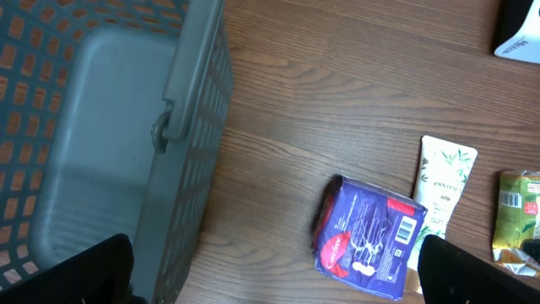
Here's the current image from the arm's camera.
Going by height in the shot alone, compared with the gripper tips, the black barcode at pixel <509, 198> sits higher.
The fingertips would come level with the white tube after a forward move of 27.0 cm.
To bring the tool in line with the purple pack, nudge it right.
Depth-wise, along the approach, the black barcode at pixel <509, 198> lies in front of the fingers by 23.8 cm.
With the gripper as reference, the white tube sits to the right.
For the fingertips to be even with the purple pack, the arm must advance 20.4 cm.
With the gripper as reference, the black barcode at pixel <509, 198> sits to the right.
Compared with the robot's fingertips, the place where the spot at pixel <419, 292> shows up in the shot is lower.
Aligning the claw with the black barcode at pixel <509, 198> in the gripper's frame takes 32.7 cm right and 14.7 cm down.
